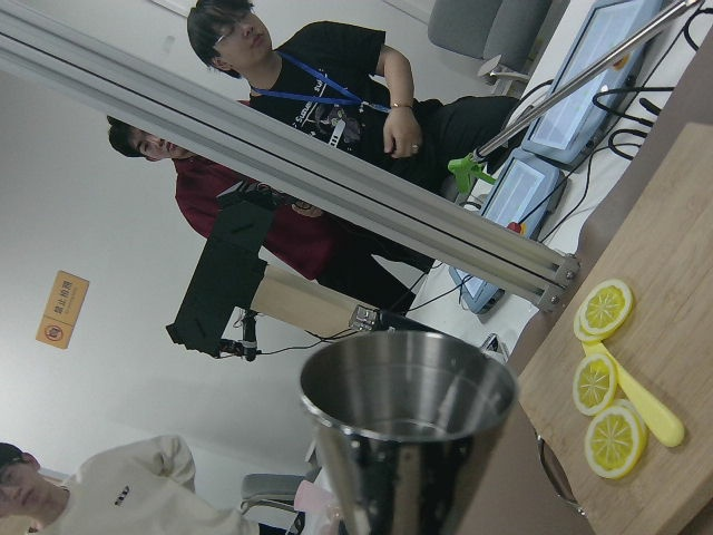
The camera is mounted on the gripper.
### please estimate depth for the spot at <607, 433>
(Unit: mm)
435 millimetres

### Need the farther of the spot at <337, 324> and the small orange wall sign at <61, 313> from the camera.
the small orange wall sign at <61, 313>

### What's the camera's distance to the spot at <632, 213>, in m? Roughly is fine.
0.52 metres

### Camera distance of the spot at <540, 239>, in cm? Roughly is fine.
90 centimetres

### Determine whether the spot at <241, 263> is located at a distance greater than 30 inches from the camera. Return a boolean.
true

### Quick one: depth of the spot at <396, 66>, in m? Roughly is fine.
1.52 metres

